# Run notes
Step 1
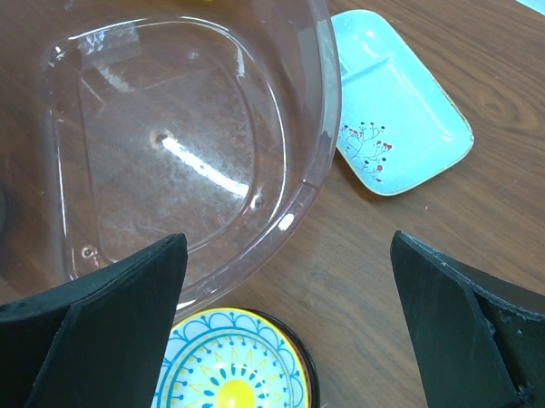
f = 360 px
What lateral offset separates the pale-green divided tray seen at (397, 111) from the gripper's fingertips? About 119 mm right, I think.
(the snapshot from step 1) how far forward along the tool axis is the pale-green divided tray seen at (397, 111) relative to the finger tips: Something like 244 mm.
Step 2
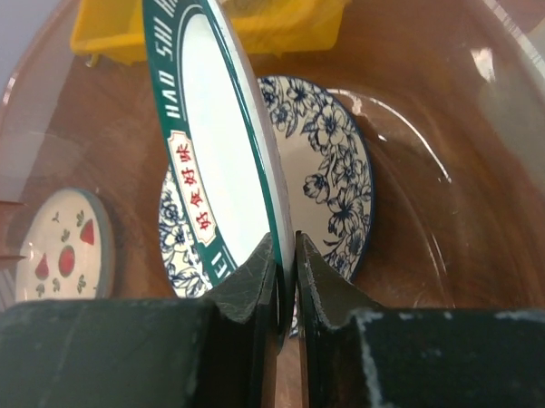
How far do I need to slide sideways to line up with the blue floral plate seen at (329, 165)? Around 30 mm right.
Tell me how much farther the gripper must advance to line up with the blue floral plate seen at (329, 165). Still 106 mm.
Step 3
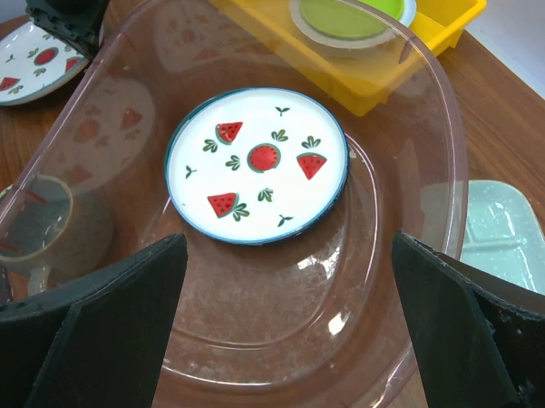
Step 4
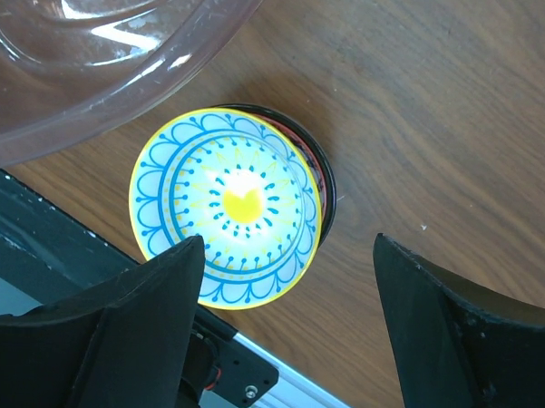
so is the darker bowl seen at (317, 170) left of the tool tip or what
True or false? false
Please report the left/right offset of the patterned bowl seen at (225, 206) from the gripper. 46 mm left, more or less.
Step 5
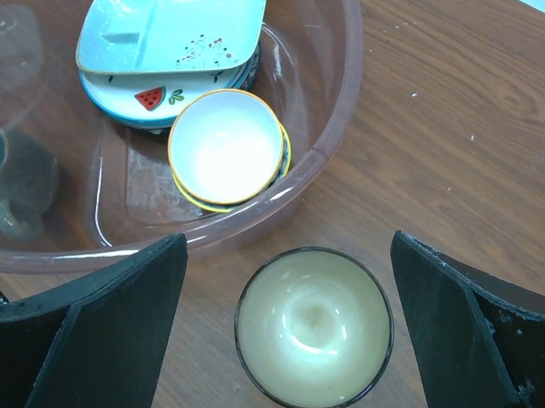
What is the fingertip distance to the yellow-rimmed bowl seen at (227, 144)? I'd put it at 223 mm.
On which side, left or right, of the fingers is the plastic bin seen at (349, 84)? Right, judging by the image.
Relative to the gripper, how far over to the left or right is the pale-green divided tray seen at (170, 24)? For the pale-green divided tray seen at (170, 24): 139 mm left.
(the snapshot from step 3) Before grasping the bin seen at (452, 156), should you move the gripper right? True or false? true
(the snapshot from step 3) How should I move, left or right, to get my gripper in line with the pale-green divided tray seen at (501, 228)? That's right.
